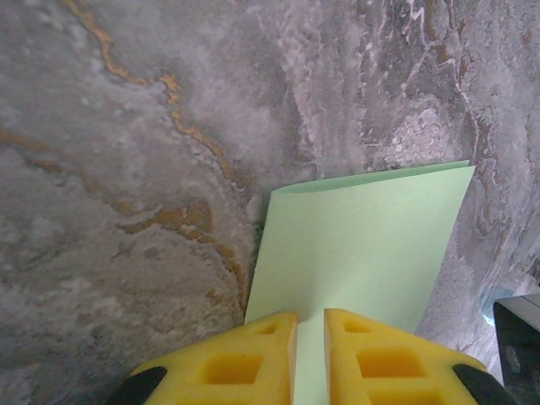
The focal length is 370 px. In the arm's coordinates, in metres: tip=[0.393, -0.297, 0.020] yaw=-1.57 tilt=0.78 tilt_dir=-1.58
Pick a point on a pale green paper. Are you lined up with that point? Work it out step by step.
Pale green paper: at (357, 242)
Spot straight below the gripper: (300, 323)
Offset right in the image ≈ 0.020 m
Offset up in the image ≈ 0.016 m
Image right, in the arm's axes = (cos(yaw), sin(yaw)) = (cos(-1.57), sin(-1.57)) = (0.001, -1.000)
Image up, in the arm's axes = (-sin(yaw), cos(yaw)) = (1.000, 0.001)
Move = offset right * image right + offset up * image up = 0.020 * (0.001, -1.000) + 0.016 * (1.000, 0.001) = (0.016, -0.020) m
New position = tip + move = (0.393, -0.297) + (0.016, -0.020) = (0.409, -0.317) m
Distance to move = sqrt(0.016^2 + (-0.020)^2) = 0.026 m
Lined up (within 0.02 m)? 0.026 >= 0.02, so no
